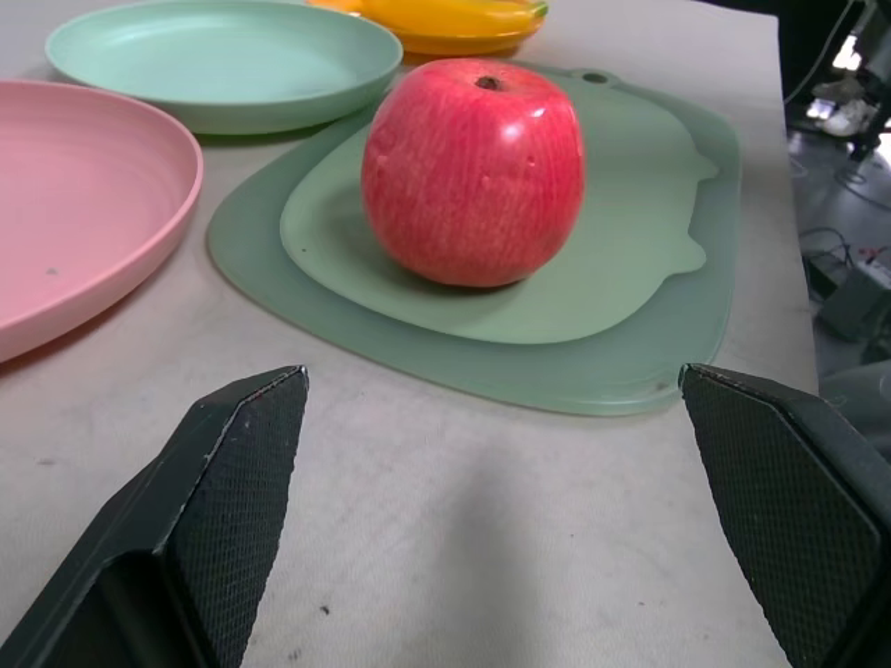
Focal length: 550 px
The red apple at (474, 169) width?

7.1 cm.

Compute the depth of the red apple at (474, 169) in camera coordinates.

15.9 cm.

